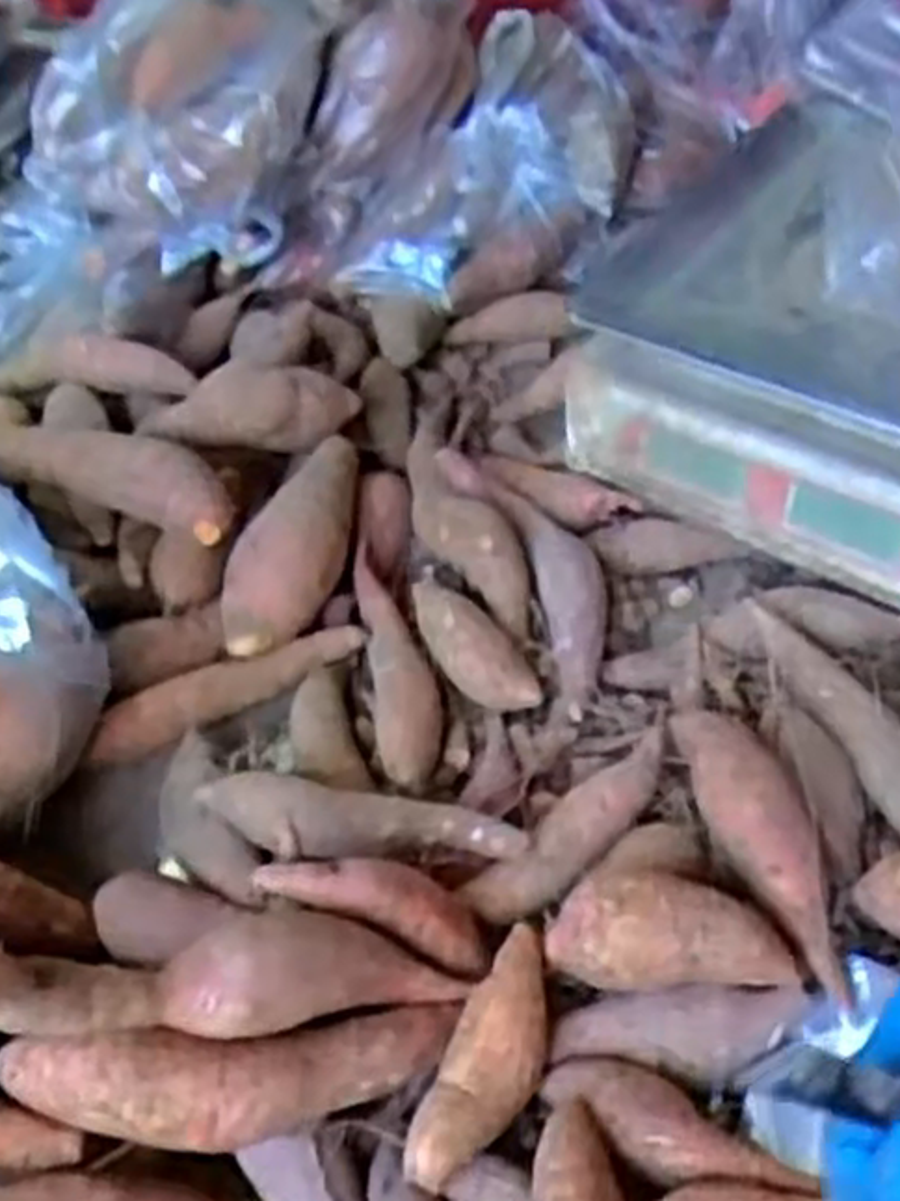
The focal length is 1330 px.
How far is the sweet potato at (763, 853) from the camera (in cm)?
49.3
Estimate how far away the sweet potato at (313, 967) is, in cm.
45.9
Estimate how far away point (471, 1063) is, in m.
0.449
